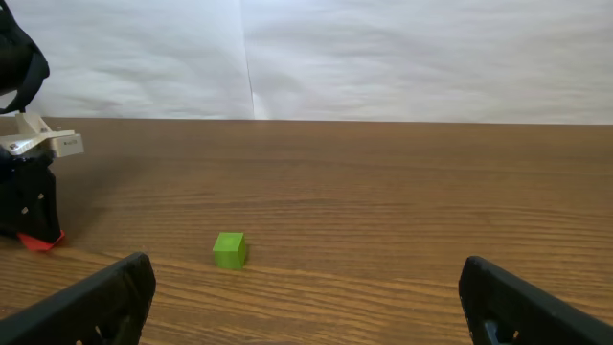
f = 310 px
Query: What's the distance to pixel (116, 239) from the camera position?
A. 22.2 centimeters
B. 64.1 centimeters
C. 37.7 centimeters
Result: C. 37.7 centimeters
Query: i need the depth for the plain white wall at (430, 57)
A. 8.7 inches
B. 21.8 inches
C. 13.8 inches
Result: B. 21.8 inches
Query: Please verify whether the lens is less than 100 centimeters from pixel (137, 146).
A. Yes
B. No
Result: A. Yes
